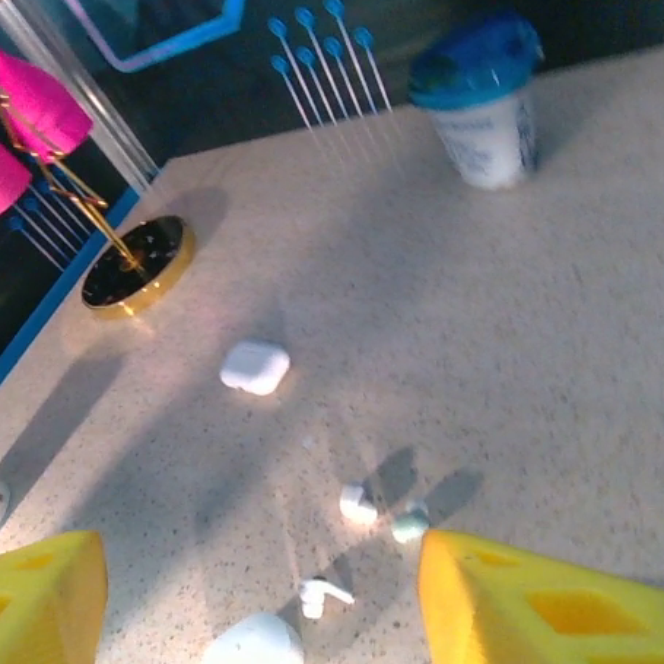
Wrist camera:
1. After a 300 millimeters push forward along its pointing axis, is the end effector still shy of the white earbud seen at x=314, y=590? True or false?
False
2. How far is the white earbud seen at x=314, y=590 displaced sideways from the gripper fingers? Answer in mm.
right 33
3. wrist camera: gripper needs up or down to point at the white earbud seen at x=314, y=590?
down
